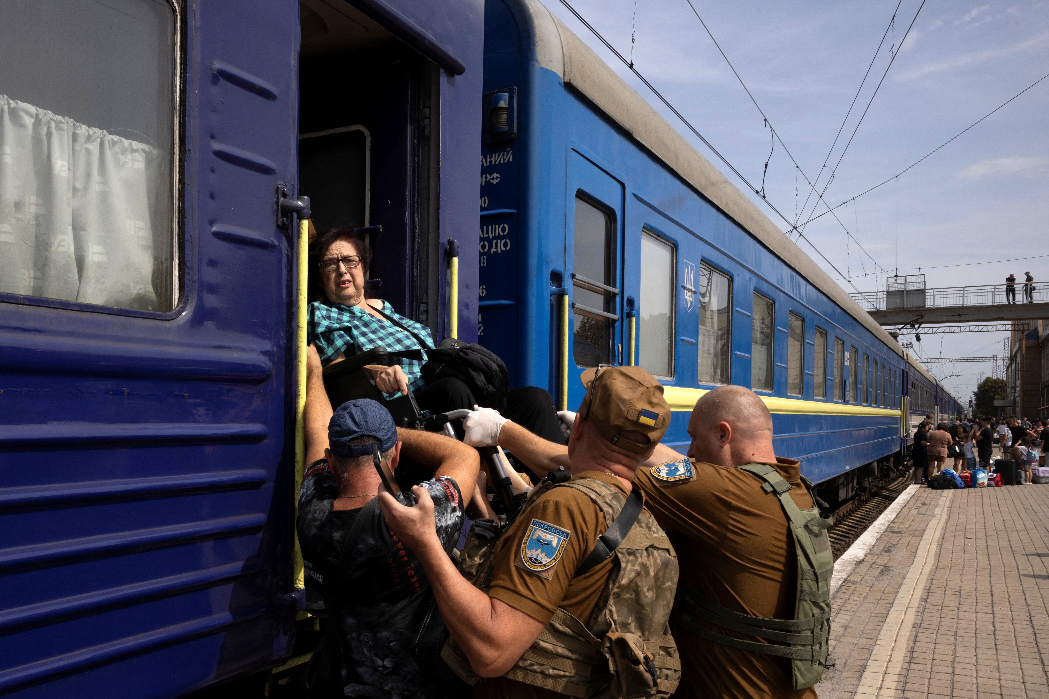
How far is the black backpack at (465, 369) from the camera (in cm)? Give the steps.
Edge pixels: (426, 353), (508, 386)
Real size ≈ 29.9 cm
Apparent size = √((508 − 426)² + (386 − 353)²) = 88 px
Focal length ≈ 790 px
Distance from the camera = focal length × real size ÷ apparent size = 790 × 29.9 ÷ 88 = 268.4 cm
